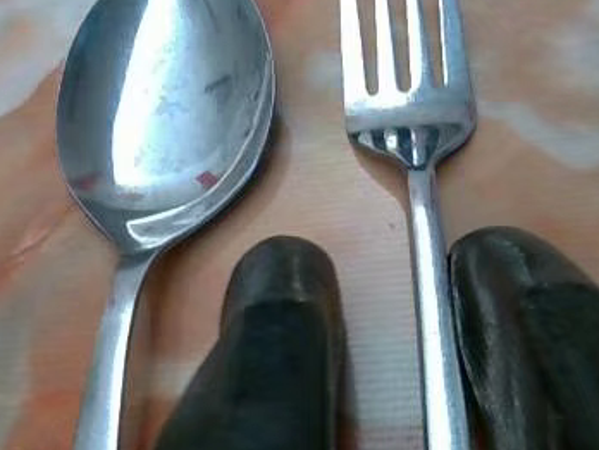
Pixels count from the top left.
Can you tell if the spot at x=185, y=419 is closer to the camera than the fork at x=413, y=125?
Yep
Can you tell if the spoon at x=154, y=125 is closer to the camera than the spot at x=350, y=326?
Nope
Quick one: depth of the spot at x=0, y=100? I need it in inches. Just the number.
6.0
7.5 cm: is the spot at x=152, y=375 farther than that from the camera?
Yep
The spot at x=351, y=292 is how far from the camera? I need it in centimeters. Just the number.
10.6
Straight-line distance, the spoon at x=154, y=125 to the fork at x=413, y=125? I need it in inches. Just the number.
1.8
